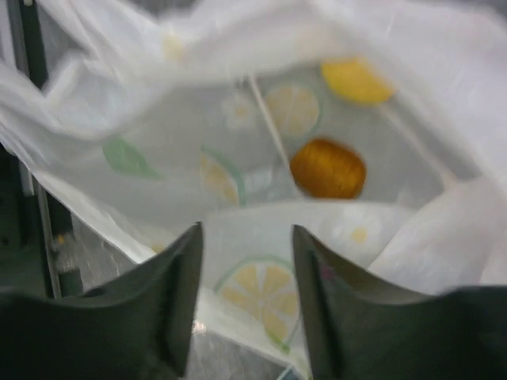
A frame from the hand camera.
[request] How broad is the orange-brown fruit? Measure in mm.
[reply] About 69 mm.
